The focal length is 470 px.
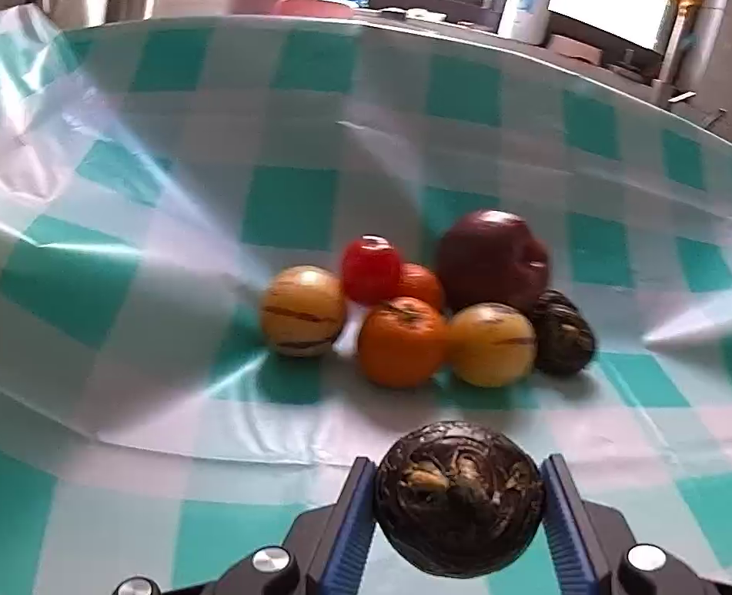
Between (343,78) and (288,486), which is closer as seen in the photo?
(288,486)

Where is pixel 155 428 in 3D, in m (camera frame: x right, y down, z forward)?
(-0.094, 0.053, 0.188)

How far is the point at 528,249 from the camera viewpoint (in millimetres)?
258

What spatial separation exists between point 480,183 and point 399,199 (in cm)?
6.1

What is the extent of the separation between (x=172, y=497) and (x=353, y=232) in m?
0.191

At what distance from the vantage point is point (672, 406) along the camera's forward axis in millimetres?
240

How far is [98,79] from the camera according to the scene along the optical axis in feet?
0.962

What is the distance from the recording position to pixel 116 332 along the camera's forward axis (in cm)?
18.8

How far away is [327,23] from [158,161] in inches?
6.17

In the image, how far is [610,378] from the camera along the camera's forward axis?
0.259m

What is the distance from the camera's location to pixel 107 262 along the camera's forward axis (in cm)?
18.7

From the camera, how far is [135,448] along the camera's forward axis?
178 millimetres

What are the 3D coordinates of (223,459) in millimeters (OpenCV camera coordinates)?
(-61, 64, 183)

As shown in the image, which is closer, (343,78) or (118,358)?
(118,358)

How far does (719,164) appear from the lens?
0.372 meters

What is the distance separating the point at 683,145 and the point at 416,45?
26.6 centimetres

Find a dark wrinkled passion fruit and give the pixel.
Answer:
(459,508)

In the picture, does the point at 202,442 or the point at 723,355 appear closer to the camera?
the point at 202,442
